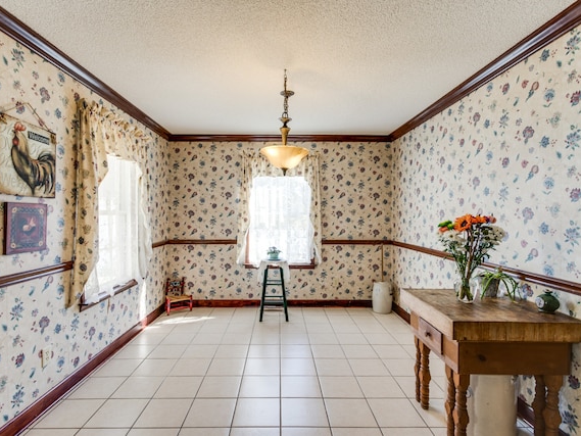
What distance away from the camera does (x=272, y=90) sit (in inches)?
122

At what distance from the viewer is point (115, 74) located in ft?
9.05

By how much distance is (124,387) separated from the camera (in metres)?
2.63

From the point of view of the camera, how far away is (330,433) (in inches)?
82.9

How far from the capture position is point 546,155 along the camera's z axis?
211 cm

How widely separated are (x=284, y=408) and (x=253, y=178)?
3.18 meters

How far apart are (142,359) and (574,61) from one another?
394 cm

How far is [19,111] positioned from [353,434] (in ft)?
9.57

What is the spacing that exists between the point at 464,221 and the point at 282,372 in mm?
1918

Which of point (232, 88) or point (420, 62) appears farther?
point (232, 88)

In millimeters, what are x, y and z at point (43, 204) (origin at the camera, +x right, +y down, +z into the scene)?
(-1707, -91, 2275)

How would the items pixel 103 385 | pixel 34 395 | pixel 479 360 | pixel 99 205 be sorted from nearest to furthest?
1. pixel 479 360
2. pixel 34 395
3. pixel 103 385
4. pixel 99 205

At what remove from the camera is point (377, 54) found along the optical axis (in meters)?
2.42

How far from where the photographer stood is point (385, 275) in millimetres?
4971

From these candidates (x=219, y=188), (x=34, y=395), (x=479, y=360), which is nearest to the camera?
(x=479, y=360)

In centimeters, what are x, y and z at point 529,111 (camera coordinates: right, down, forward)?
(159, -71, 226)

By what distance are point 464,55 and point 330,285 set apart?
3.38 m

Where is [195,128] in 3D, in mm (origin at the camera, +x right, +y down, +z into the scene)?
(-1277, -1206, 4464)

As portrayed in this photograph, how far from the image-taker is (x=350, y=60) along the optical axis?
2.51m

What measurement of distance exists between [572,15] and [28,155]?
3353 millimetres

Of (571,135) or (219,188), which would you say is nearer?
(571,135)

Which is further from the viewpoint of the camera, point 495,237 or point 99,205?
point 99,205

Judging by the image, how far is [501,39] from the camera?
2236 millimetres
